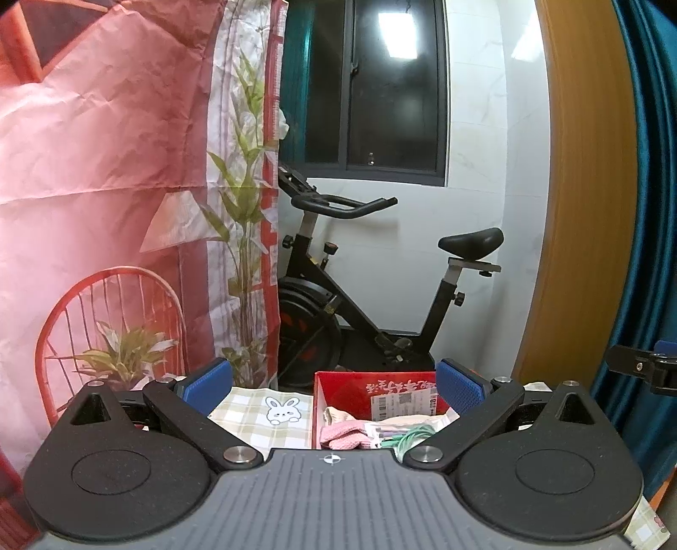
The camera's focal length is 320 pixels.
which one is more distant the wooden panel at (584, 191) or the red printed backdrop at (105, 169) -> When the wooden panel at (584, 191) and the red printed backdrop at (105, 169) are compared by camera distance, the farther is the wooden panel.
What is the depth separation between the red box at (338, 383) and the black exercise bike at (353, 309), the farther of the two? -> Along the viewing axis, the black exercise bike at (353, 309) lies beyond the red box at (338, 383) by 70.1 centimetres.
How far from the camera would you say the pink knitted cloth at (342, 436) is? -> The pink knitted cloth at (342, 436) sits 42.7 centimetres from the camera.
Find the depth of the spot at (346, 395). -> By my estimate, the spot at (346, 395) is 56.2 centimetres from the camera.
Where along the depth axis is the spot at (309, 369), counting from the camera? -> The distance between the lens and the spot at (309, 369) is 136.8 centimetres.
